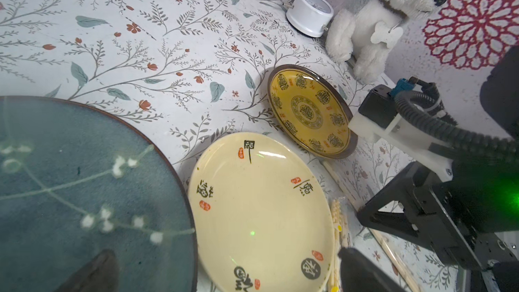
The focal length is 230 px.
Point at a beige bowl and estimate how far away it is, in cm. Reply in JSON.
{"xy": [257, 196], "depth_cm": 22.4}
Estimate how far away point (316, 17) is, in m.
0.434
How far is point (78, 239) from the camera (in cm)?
15.2
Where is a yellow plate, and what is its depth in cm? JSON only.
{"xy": [312, 111], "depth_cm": 33.7}
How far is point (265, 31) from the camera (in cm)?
40.7
